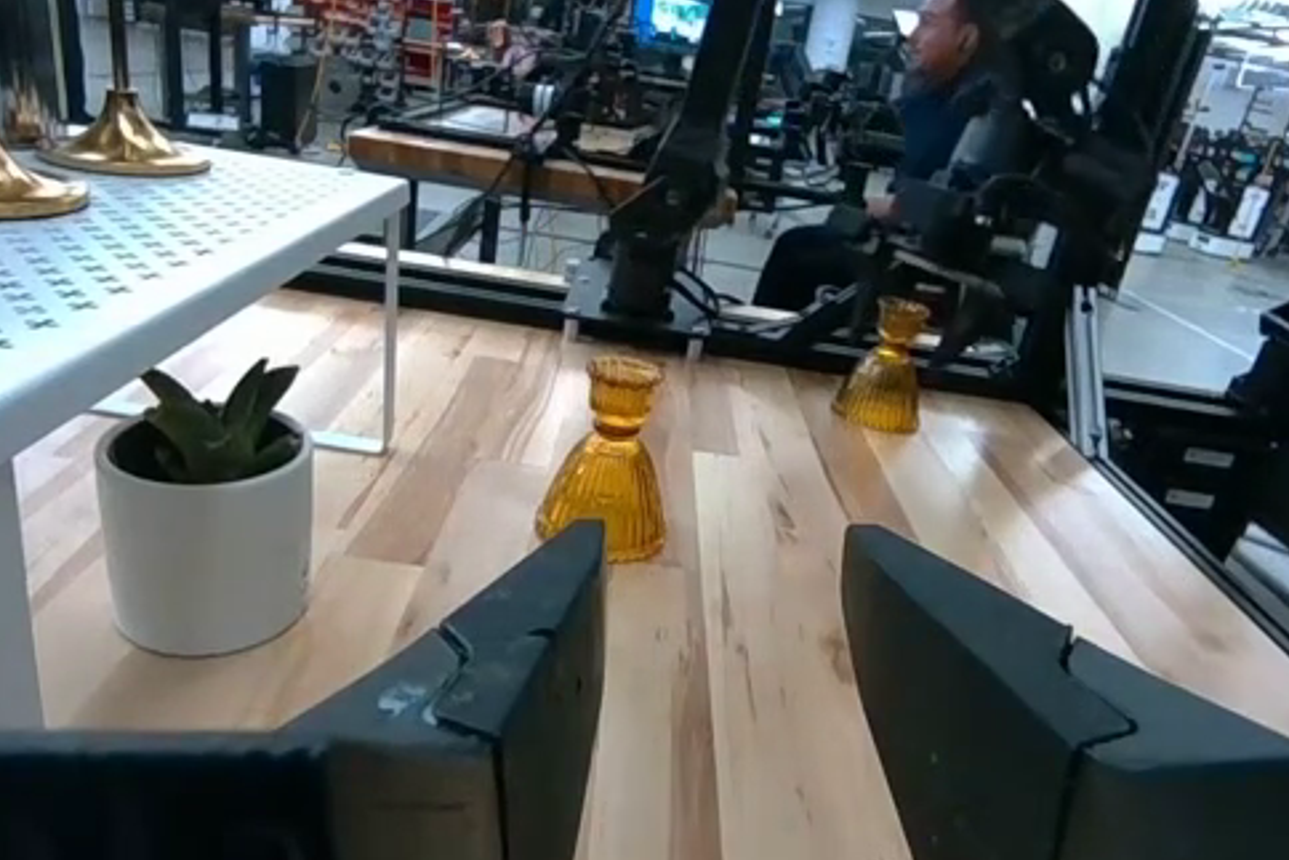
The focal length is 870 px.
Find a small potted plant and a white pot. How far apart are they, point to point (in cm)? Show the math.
Small potted plant: at (203, 464), depth ≈ 32.3 cm
White pot: at (209, 541), depth ≈ 31.6 cm
Gap across the image ≈ 2.9 cm
Depth gap = 32.3 − 31.6 = 0.7 cm
Total distance = √(gap across the image² + depth gap²) = √(2.9² + 0.7²) = 3.0 cm
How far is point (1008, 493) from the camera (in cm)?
61.9
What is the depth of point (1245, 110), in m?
3.314
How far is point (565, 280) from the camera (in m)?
0.854
